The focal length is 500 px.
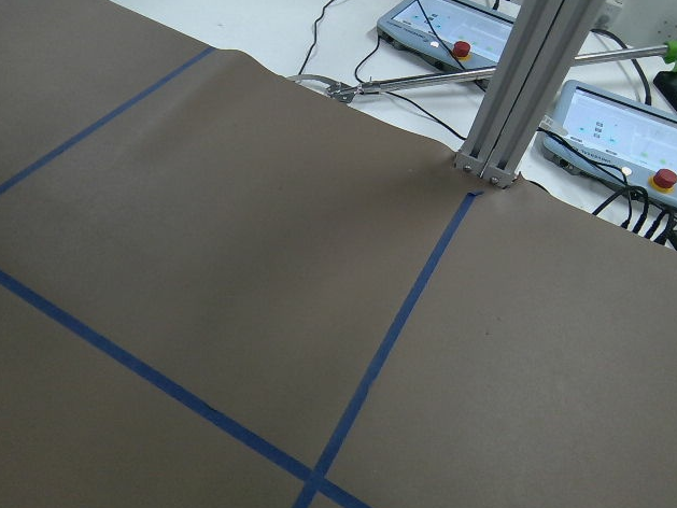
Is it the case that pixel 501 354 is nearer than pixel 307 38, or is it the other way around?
pixel 501 354

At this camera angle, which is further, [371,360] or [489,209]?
[489,209]

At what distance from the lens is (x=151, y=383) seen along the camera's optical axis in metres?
0.387

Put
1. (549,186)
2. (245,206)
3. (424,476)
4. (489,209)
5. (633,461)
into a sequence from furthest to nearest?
(549,186)
(489,209)
(245,206)
(633,461)
(424,476)

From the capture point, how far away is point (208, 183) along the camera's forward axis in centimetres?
52.2

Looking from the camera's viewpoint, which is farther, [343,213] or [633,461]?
[343,213]

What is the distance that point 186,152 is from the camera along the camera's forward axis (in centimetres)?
54.6

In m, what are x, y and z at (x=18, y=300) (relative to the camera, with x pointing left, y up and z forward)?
(0.268, -0.039, 0.417)

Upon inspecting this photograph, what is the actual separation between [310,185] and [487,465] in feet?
1.039

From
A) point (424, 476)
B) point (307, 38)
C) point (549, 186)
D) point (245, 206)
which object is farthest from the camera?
point (307, 38)

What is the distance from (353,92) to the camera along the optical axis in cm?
79.1

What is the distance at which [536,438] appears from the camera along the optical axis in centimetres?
39.5

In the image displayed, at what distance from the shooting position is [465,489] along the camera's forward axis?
36.6cm

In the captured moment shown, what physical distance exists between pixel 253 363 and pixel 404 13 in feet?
2.600

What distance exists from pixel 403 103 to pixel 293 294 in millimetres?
487

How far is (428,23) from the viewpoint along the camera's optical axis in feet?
3.052

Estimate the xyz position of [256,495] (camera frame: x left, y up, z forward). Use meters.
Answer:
(0.057, -0.169, 0.348)

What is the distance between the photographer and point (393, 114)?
800 millimetres

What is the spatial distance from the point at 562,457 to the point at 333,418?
0.182 m

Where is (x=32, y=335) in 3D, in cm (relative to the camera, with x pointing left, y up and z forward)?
(24.6, -6.5, 40.0)

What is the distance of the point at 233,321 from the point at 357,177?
0.722 ft

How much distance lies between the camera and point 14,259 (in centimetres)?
44.0

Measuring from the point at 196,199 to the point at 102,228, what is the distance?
0.092m
